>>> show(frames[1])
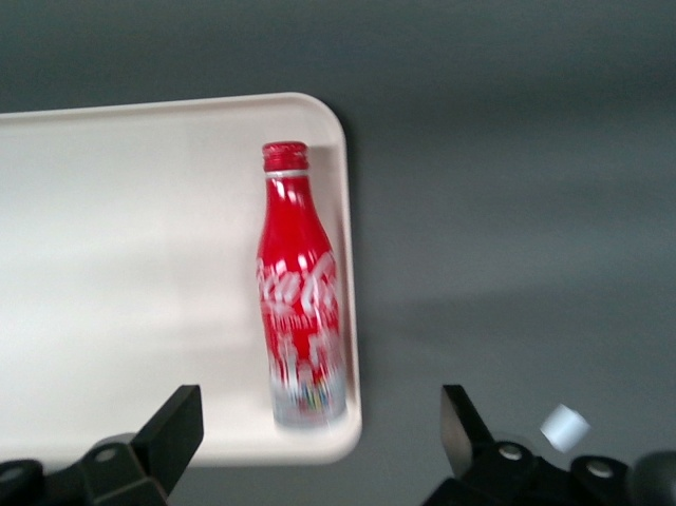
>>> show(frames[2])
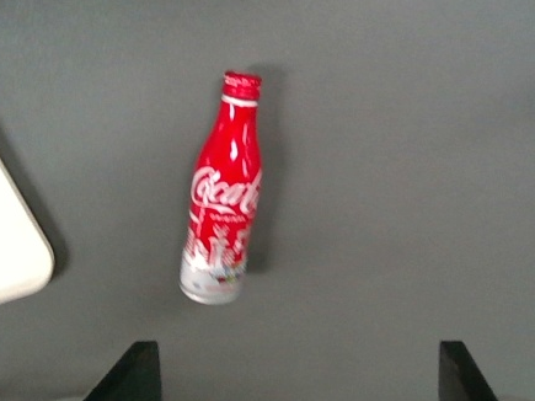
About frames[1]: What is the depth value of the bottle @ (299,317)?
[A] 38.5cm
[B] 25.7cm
B
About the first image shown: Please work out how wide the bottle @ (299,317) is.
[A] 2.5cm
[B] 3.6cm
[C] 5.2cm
C
